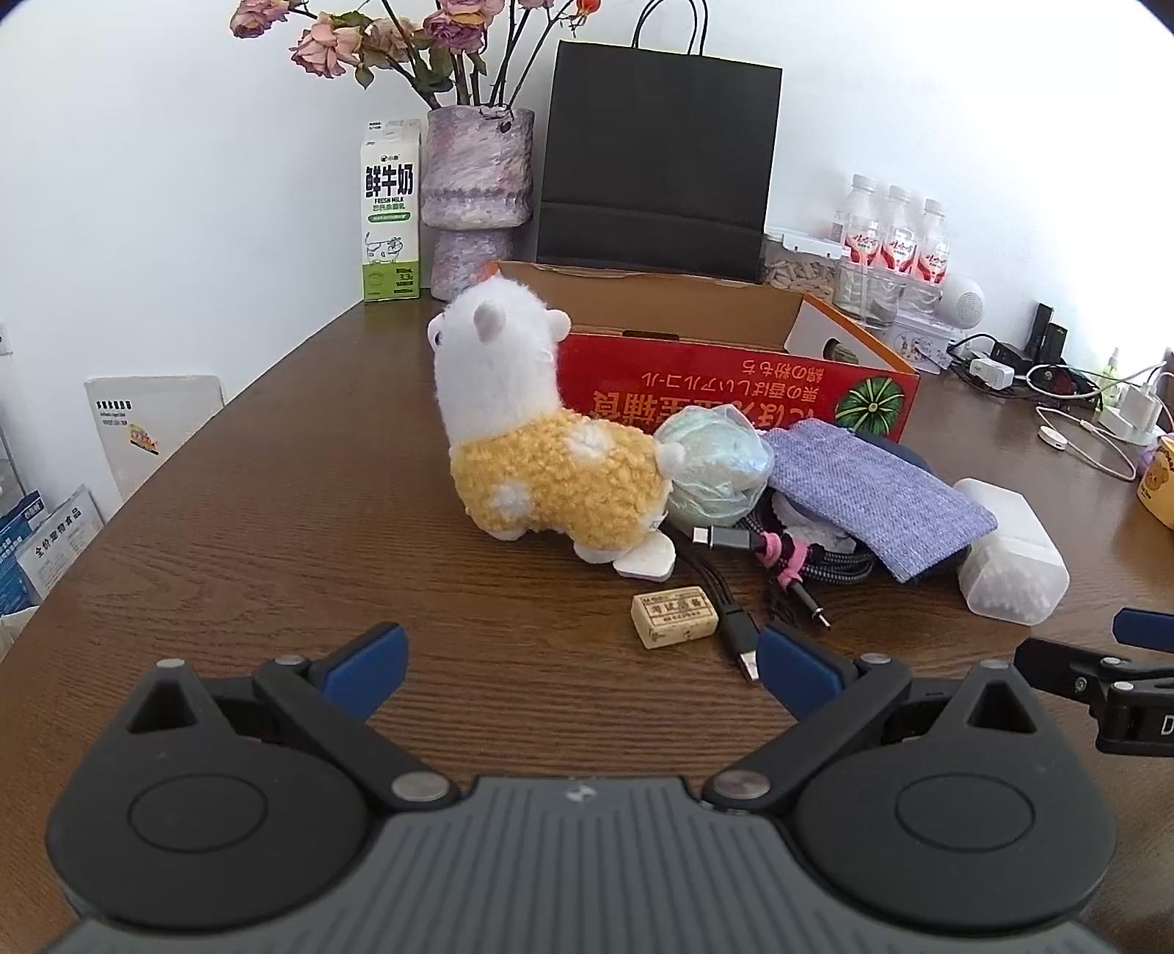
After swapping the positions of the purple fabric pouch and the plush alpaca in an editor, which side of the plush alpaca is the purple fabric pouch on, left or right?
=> Left
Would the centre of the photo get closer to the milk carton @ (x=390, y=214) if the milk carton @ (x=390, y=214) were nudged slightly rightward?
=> Yes
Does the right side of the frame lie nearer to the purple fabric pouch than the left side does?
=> Yes
